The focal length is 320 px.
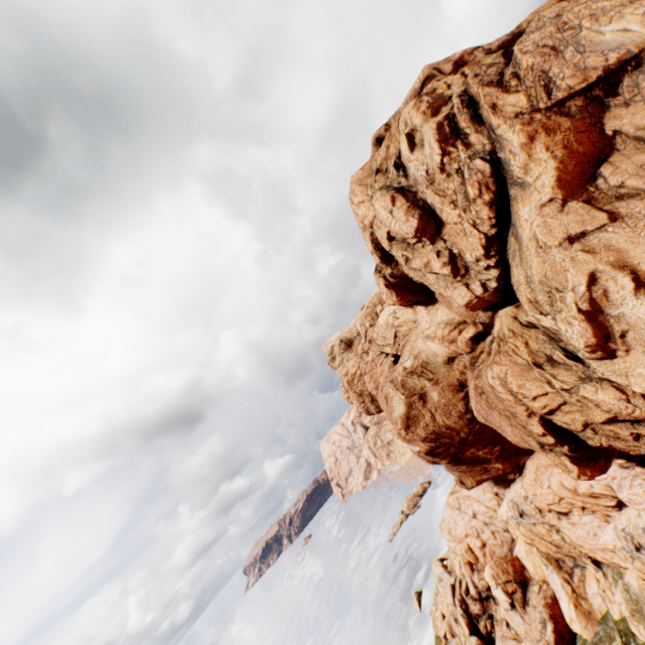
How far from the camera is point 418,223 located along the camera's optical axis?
16859mm

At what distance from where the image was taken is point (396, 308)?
70812 millimetres

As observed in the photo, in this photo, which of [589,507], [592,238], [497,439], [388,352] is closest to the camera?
[592,238]

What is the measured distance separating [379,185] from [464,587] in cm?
4434

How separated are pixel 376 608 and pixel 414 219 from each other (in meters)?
72.3

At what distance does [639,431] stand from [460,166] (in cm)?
1372

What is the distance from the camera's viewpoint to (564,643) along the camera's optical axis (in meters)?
27.0

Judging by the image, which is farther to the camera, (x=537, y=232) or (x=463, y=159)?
(x=463, y=159)

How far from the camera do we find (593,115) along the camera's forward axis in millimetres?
13102

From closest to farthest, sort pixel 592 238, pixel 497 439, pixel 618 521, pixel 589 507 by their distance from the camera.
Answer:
pixel 592 238 → pixel 618 521 → pixel 589 507 → pixel 497 439

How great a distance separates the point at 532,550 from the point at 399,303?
1150 inches

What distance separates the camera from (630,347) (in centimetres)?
1170

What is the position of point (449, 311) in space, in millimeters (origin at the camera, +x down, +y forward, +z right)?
(-793, 24172, 9555)

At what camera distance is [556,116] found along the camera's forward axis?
1322 cm

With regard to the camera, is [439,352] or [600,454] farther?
[439,352]

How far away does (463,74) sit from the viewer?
21.9 metres

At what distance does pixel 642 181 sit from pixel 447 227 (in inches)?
284

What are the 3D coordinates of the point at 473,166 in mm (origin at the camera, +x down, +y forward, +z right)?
(-7265, 15047, 7030)

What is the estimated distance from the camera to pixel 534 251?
13.4 m

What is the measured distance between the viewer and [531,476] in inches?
1094

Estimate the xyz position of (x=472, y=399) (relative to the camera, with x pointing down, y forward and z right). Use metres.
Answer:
(5.47, 22.88, 10.62)

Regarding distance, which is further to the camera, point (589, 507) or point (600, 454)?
point (589, 507)

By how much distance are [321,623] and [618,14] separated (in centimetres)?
10411
